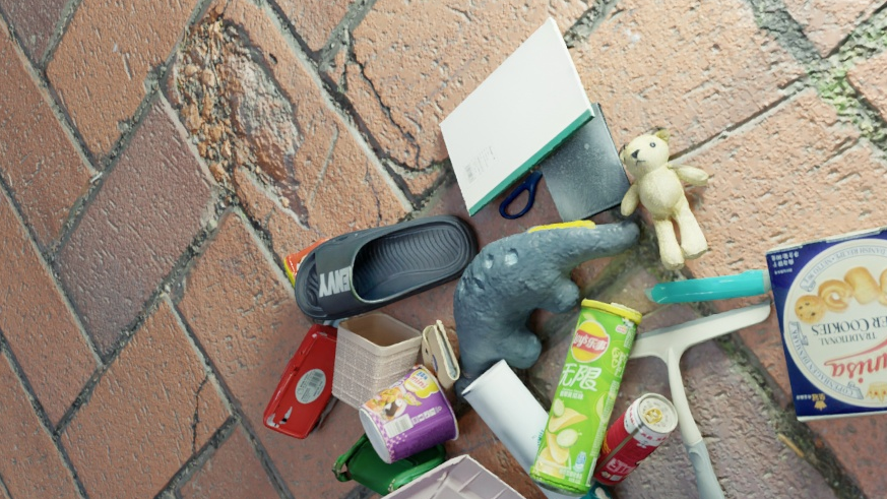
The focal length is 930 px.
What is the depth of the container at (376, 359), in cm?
127.7
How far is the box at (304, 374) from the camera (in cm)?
137.3
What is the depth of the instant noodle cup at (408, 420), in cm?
122.1
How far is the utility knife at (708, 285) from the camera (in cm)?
103.0
